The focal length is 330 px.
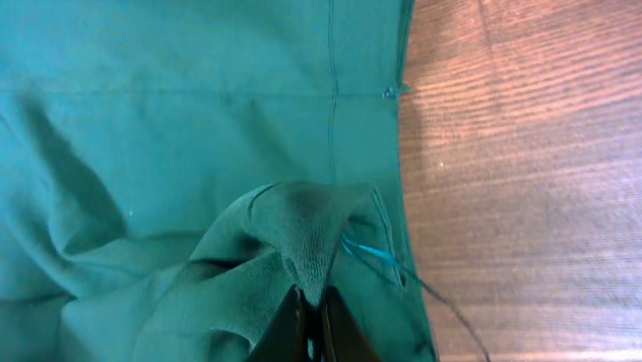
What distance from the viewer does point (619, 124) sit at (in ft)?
0.525

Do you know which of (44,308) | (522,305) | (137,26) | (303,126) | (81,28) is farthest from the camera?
(44,308)

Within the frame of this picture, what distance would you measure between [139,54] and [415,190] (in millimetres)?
234

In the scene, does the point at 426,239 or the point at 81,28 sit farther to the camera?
the point at 81,28

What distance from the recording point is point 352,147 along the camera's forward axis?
0.202 m

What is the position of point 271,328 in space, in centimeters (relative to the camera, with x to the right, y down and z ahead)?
(-1.0, 3.0, 6.6)

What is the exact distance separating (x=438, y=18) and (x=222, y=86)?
146mm

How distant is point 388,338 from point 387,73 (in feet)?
0.519

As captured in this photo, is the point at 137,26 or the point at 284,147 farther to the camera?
the point at 137,26

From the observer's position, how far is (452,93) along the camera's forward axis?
186 mm

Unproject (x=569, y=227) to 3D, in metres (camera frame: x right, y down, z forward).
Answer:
(0.127, 0.024, 0.168)

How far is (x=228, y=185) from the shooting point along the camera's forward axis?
0.235m

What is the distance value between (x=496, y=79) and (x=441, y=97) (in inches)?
1.15

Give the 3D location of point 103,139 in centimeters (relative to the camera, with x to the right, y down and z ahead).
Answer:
(-18.4, -3.5, 27.5)

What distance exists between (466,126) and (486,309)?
10.2 cm

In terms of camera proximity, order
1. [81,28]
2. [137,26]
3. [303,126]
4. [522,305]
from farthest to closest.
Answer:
[81,28] > [137,26] > [303,126] > [522,305]

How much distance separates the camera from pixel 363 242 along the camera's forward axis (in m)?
0.199

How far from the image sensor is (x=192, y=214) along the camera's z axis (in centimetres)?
24.6

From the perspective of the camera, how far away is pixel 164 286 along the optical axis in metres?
0.244

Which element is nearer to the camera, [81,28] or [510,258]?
[510,258]

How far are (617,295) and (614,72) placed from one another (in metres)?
0.109

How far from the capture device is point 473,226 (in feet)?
0.601

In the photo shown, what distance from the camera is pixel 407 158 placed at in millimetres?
195
